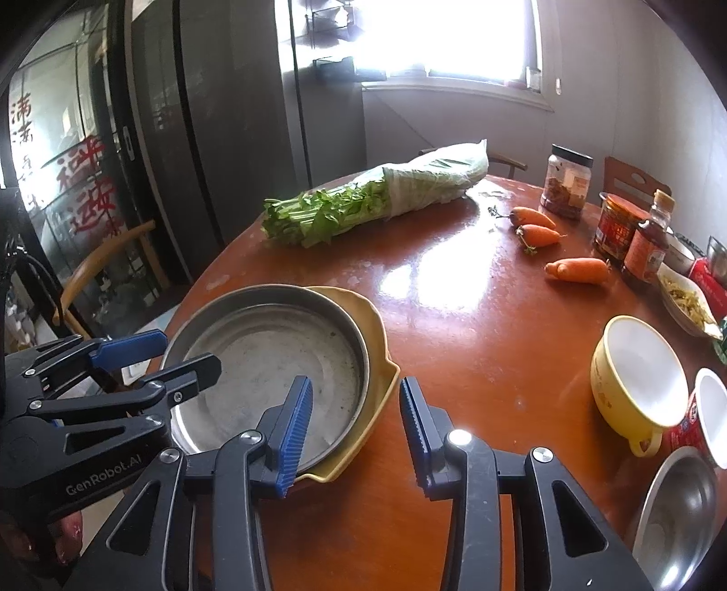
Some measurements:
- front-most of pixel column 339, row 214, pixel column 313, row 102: pixel column 339, row 214
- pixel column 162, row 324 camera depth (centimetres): 69.2
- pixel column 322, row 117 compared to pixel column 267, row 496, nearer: pixel column 267, row 496
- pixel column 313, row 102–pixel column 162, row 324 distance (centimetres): 86.7
